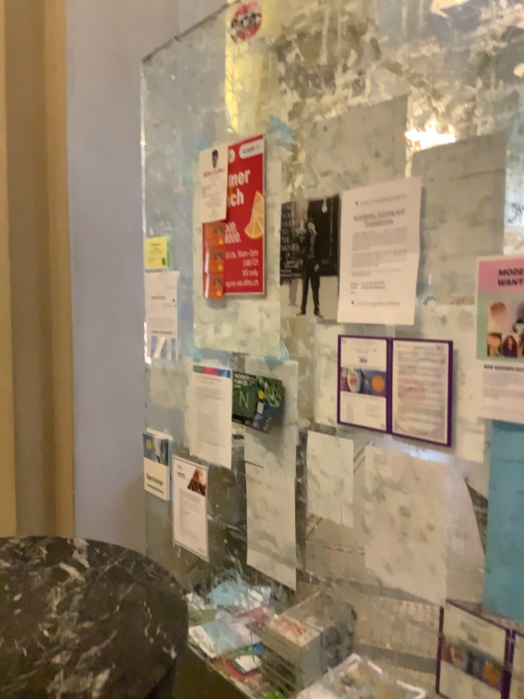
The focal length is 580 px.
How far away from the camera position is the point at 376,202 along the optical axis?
4.08 feet

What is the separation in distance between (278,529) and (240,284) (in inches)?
27.0

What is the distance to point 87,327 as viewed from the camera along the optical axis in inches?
100

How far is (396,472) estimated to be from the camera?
1.27 meters

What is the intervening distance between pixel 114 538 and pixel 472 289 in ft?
7.04

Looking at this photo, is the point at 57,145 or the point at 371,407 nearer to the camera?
the point at 371,407

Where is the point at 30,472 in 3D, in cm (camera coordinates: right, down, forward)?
(-103, 58, 259)

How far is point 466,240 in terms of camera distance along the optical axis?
1118 millimetres

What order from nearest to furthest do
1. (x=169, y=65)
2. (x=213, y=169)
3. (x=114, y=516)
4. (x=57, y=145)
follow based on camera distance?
(x=213, y=169)
(x=169, y=65)
(x=57, y=145)
(x=114, y=516)

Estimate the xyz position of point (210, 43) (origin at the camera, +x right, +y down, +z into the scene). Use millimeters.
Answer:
(-149, -876, 1709)

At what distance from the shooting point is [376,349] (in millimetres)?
1260

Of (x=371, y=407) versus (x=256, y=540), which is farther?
(x=256, y=540)

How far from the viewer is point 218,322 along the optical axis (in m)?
1.76

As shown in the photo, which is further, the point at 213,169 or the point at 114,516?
the point at 114,516

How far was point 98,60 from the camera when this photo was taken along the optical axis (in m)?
2.48

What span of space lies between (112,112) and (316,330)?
1.68 m

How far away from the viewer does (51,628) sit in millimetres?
823

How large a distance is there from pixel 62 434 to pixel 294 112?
175cm

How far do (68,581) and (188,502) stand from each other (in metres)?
0.96

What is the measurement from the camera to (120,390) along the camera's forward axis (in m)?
2.60

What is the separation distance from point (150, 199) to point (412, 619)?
1527 mm

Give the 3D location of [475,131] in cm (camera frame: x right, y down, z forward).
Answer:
(40, -40, 109)

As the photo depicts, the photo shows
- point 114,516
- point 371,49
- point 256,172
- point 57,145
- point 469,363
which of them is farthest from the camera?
point 114,516
